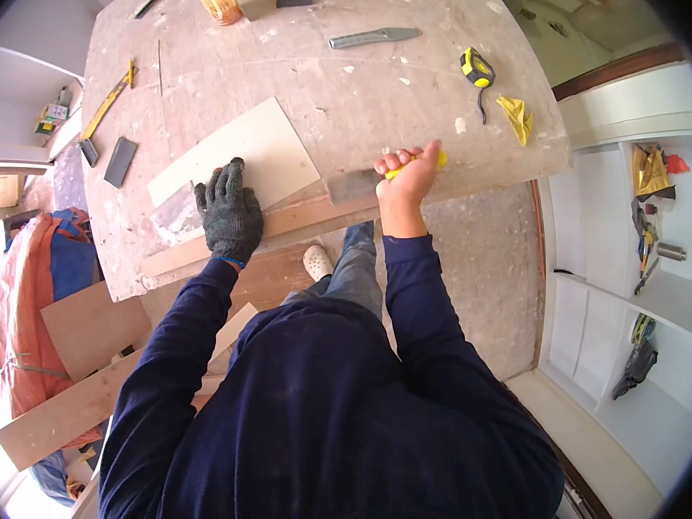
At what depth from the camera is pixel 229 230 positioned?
386 millimetres

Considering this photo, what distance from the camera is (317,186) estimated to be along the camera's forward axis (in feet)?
1.485

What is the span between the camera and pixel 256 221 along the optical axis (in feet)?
1.338

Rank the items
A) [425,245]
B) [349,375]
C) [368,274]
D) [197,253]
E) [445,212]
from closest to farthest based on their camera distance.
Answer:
[349,375] → [425,245] → [197,253] → [368,274] → [445,212]

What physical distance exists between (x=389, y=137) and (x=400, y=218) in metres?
0.178

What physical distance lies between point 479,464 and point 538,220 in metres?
1.619

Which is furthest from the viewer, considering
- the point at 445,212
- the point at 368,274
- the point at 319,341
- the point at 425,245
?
the point at 445,212

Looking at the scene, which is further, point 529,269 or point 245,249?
point 529,269

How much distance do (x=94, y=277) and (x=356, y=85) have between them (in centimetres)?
157.8

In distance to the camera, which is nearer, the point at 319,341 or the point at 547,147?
the point at 319,341

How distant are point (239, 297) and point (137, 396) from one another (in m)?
1.144

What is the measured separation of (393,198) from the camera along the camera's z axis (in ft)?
1.213

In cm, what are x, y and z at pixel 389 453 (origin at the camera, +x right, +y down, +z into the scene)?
(3.5, 14.7, 16.2)

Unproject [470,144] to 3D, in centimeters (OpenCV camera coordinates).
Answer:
(24.7, -22.6, 45.2)

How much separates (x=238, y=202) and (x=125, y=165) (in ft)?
1.100

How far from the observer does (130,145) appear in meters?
0.406

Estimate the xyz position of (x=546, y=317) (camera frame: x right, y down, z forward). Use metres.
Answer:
(1.280, 0.362, 1.318)

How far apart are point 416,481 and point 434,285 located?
0.273m

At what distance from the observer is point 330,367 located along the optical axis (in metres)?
0.271

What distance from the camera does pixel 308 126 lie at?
17.04 inches

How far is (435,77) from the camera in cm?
42.6

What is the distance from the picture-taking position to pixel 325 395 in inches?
8.97
